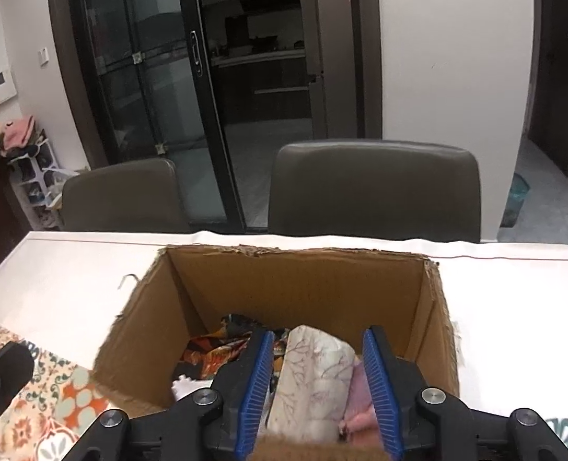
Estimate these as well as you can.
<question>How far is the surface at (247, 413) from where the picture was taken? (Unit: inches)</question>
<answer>2.9 inches, roughly.</answer>
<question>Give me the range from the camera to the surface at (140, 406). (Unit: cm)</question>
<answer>Approximately 16.0 centimeters.</answer>
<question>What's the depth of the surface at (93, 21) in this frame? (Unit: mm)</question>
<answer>I'd estimate 1188 millimeters.</answer>
